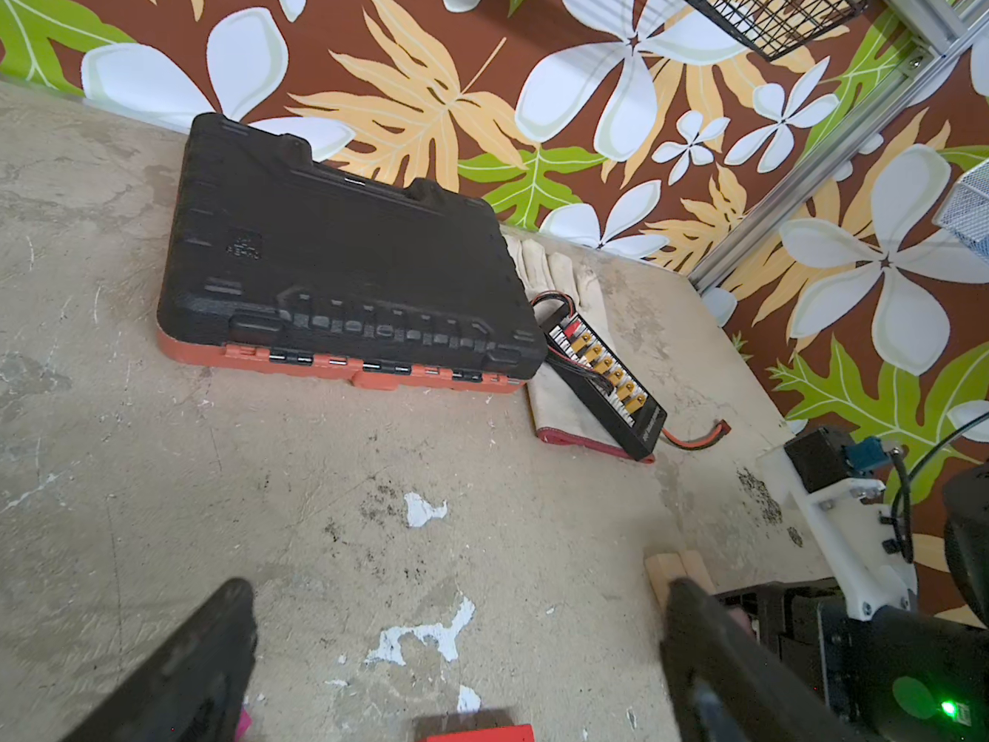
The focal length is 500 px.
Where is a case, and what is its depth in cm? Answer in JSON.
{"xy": [337, 275], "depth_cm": 32.5}
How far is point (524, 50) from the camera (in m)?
0.50
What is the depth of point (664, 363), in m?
0.58
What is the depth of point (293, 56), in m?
0.45
